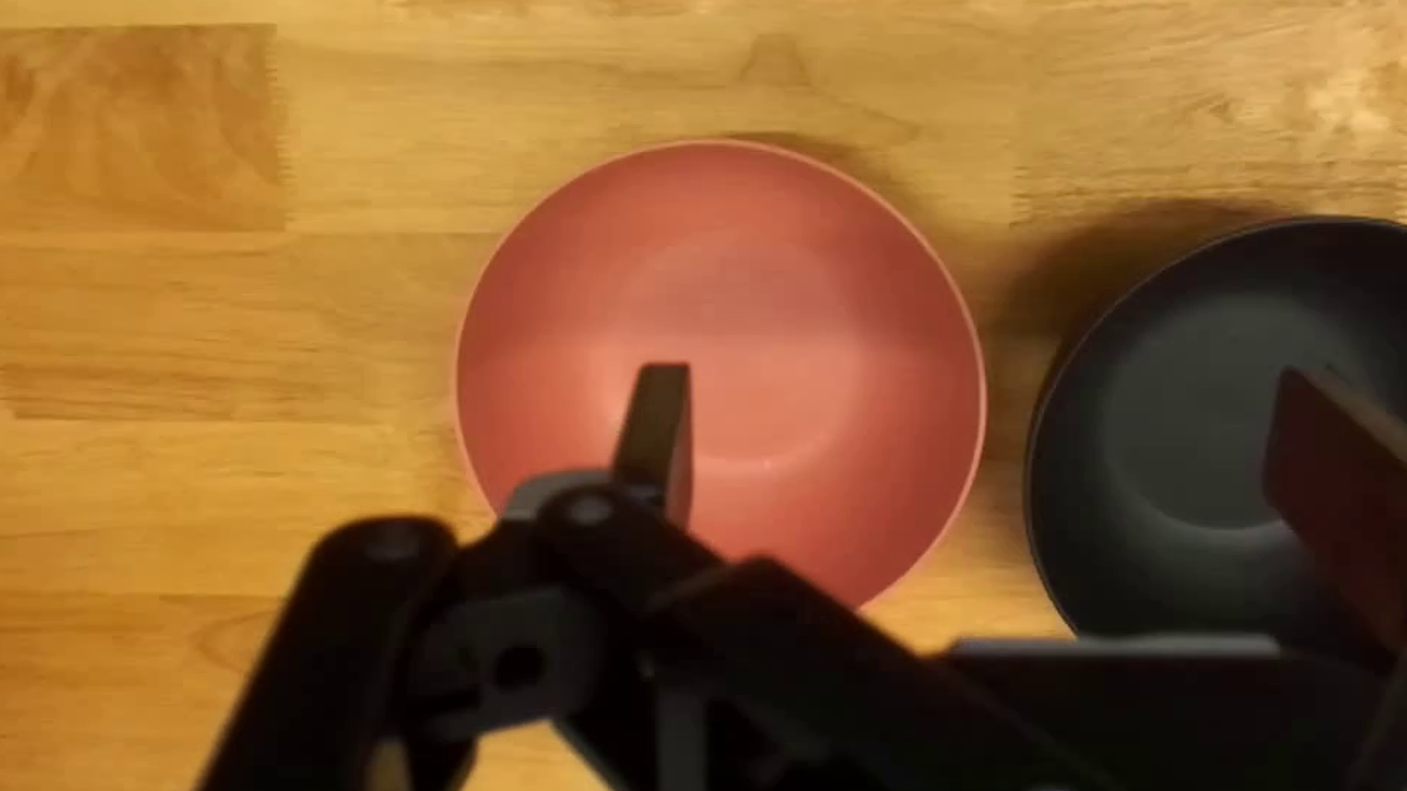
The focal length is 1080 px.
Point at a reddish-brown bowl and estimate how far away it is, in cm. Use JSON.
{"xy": [710, 257], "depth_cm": 40.0}
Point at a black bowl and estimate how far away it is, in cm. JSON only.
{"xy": [1366, 301], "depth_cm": 36.8}
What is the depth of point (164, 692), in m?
0.465
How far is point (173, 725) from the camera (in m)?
0.469
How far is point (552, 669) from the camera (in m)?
0.115
